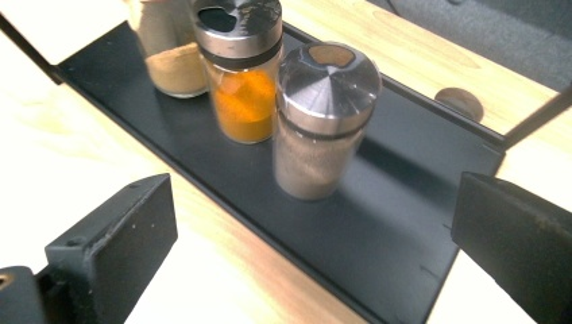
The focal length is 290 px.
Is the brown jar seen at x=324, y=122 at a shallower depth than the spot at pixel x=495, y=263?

No.

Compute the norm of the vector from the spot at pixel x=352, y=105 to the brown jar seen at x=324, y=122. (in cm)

1.8

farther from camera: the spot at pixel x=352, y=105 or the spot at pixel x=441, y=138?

spot at pixel x=441, y=138

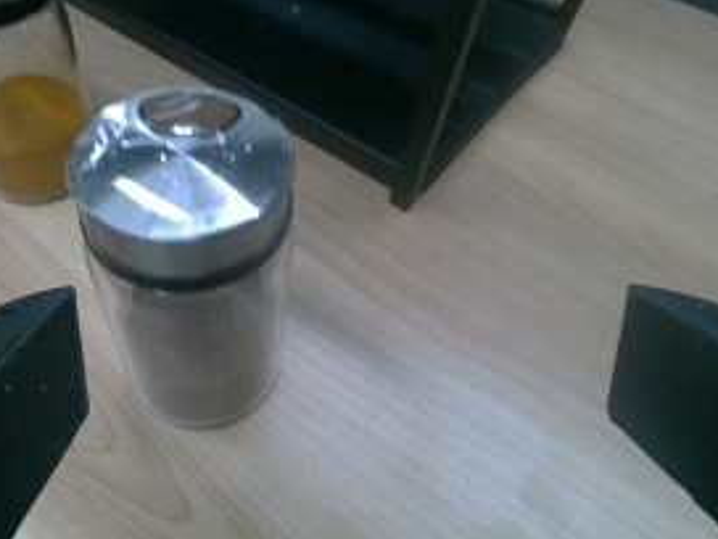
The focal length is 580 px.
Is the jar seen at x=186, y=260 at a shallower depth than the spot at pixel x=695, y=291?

Yes.

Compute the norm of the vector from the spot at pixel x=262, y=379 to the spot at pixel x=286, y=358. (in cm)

3.3

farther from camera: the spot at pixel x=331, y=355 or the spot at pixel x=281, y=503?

spot at pixel x=331, y=355

